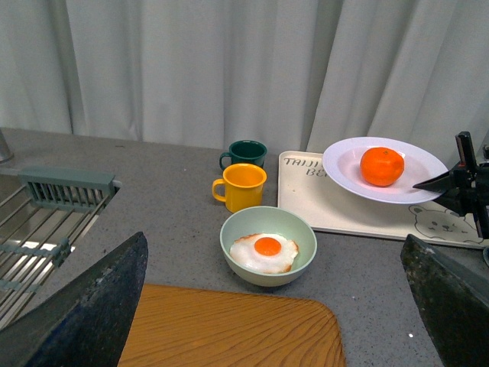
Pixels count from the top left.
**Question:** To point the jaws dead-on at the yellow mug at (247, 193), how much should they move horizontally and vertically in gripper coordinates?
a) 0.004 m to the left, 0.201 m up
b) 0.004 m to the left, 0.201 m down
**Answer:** b

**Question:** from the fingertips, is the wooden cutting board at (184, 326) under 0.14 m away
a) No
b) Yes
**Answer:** a

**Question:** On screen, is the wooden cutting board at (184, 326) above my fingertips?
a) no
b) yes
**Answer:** a

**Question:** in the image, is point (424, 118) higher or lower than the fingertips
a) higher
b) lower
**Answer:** a

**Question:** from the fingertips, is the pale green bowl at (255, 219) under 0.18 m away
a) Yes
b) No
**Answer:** b

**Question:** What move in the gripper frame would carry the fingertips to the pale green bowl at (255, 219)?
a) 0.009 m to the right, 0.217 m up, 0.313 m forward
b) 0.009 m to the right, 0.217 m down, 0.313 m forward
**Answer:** b

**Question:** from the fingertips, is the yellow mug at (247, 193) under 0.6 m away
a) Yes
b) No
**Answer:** a

